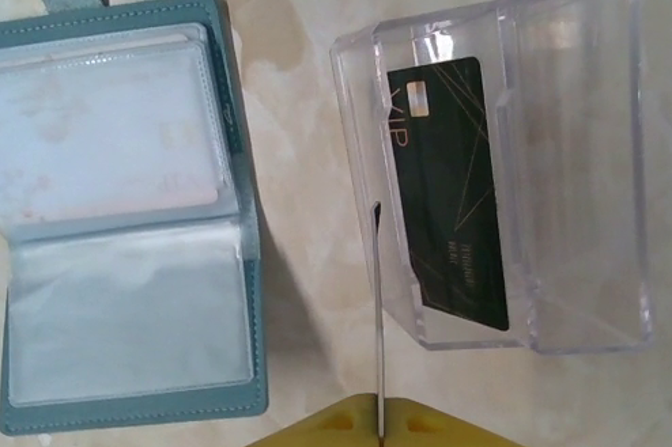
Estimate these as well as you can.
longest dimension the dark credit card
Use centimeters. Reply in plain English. 8.2 centimetres or so.
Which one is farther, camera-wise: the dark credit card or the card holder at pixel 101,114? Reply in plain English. The card holder.
